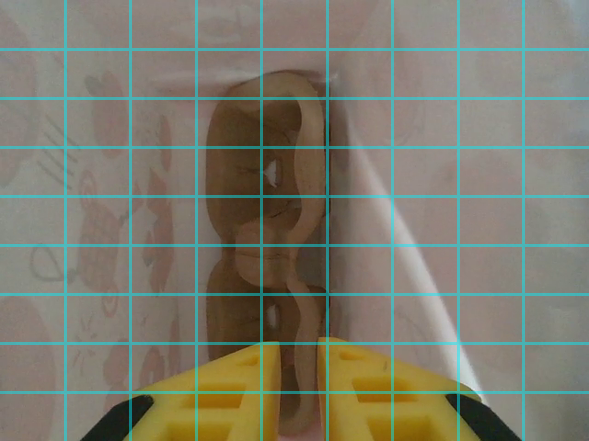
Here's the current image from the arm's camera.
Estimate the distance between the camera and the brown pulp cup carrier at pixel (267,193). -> roughly 10.4 inches
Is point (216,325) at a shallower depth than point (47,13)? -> nope
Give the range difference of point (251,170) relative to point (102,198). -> roughly 4.1 inches
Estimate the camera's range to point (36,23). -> roughly 4.6 inches
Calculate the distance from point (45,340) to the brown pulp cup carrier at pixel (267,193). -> roughly 6.7 inches
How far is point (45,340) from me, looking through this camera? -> roughly 4.6 inches
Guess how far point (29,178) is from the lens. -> roughly 4.4 inches
